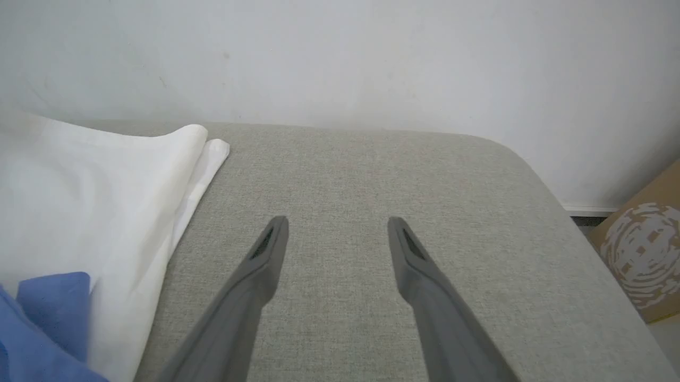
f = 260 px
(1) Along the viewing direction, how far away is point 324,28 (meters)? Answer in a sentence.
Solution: The distance between the lens and point 324,28 is 0.395 meters.
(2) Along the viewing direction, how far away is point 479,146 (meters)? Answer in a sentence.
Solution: The distance between the lens and point 479,146 is 0.372 meters.
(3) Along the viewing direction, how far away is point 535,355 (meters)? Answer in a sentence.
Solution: The distance between the lens and point 535,355 is 0.169 meters.
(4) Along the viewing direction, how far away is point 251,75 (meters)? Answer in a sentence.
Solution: The distance between the lens and point 251,75 is 0.450 meters.
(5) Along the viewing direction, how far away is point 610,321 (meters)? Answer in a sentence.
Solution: The distance between the lens and point 610,321 is 0.190 meters.
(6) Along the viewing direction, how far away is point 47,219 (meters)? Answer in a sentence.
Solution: The distance between the lens and point 47,219 is 0.214 meters.
